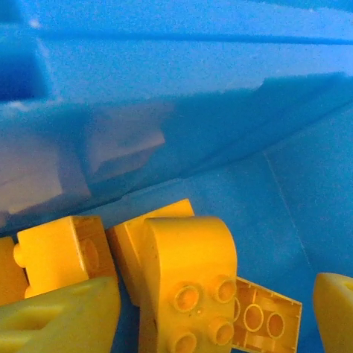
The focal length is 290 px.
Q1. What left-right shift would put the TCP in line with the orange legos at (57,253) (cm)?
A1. My estimate is 5.4 cm left.

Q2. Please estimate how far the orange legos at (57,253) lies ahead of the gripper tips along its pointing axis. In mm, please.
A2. Around 8 mm forward.

